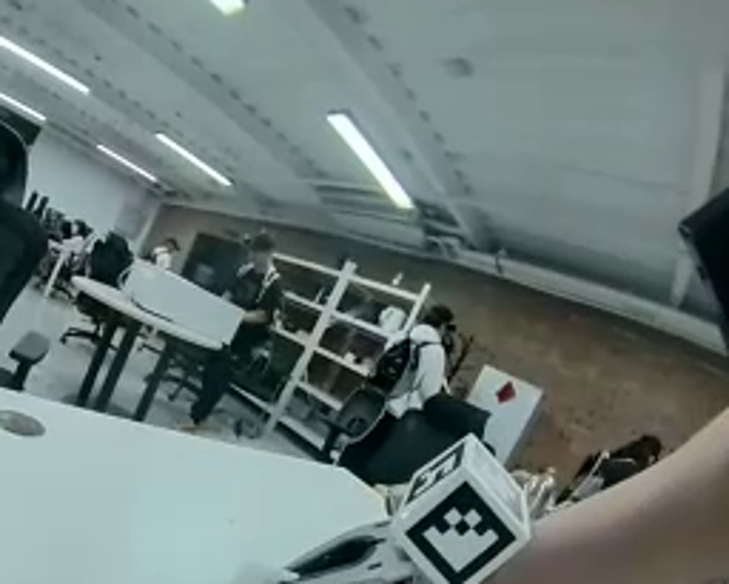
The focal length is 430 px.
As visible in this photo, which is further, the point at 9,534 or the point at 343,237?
the point at 343,237

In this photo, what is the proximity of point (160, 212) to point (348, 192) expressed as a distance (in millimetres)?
2994

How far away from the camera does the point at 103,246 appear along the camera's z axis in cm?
365.3

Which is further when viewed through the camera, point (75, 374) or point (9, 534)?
point (75, 374)

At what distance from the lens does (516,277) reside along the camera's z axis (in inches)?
168.80

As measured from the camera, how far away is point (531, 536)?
26.2cm

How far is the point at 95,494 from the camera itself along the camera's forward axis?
1.024 feet

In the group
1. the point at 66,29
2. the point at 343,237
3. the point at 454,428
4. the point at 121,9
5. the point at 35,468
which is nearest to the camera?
the point at 35,468

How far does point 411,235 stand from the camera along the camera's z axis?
484.0 cm

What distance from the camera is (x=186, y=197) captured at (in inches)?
234.15

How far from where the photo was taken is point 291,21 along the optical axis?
2.65 metres

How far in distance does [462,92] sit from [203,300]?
2157mm

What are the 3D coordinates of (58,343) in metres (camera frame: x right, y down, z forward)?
(-2.694, 0.361, 3.196)

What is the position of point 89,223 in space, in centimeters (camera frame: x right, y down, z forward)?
(-377.6, -111.5, 534.0)

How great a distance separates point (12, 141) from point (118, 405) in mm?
2412

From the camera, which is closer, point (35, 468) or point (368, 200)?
point (35, 468)

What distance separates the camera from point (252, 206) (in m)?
5.86

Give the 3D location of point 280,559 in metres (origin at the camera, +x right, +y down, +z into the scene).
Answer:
(-0.080, 0.277, 0.383)

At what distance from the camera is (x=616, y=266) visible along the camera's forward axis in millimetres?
3858

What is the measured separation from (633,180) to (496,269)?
1.73 m

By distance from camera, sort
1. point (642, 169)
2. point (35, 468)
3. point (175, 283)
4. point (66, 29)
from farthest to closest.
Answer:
point (66, 29)
point (642, 169)
point (175, 283)
point (35, 468)

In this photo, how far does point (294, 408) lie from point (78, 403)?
8.320ft

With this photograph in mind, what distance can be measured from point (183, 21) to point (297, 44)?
104.0cm
